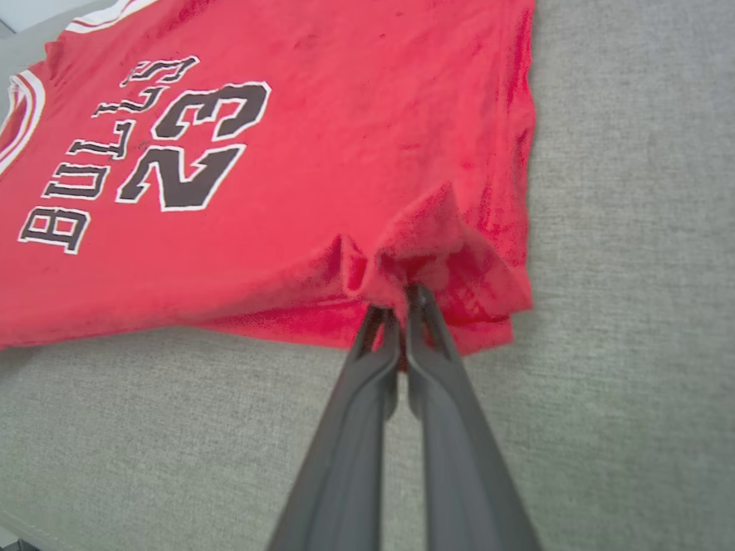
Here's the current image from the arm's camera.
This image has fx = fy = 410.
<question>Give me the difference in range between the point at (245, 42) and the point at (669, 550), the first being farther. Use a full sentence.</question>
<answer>How much farther the point at (245, 42) is than the point at (669, 550) from the camera: 15.9 cm.</answer>
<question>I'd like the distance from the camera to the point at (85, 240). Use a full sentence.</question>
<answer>The camera sees the point at (85, 240) at a depth of 23.5 cm.</answer>
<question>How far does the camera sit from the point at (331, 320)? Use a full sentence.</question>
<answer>From the viewpoint of this photo, the point at (331, 320) is 15.8 cm away.</answer>
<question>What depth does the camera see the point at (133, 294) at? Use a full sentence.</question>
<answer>The point at (133, 294) sits 19.7 cm from the camera.</answer>
